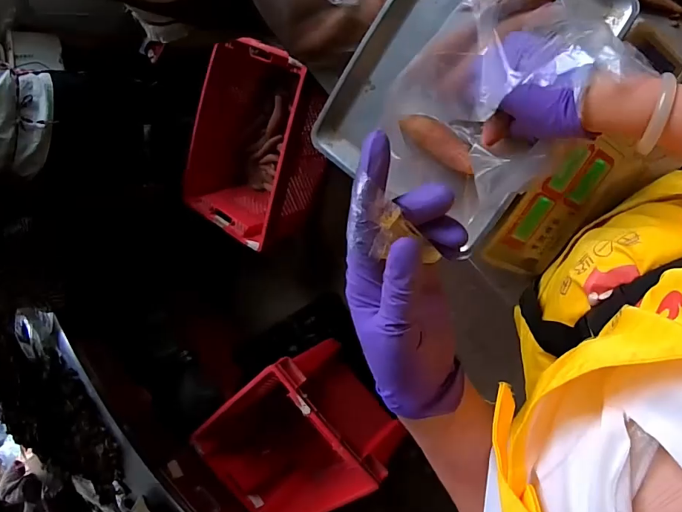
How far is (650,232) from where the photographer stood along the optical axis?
31.8 cm

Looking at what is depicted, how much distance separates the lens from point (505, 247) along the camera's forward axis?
50.0 centimetres

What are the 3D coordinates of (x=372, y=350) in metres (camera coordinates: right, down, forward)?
(0.018, 0.060, 0.288)

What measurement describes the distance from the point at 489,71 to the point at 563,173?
0.555 feet

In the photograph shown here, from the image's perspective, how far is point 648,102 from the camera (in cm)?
26.4

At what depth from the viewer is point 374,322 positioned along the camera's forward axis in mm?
277

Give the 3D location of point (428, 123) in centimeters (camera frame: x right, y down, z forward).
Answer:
(8.9, -13.8, 45.8)

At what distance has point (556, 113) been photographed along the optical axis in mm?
317

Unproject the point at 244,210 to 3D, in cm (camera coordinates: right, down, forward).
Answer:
(-35.8, -15.6, 165.3)

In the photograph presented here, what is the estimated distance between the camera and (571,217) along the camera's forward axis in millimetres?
476

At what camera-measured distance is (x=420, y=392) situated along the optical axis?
0.964 ft

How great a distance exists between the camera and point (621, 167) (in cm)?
43.6

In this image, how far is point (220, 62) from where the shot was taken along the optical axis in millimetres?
1507
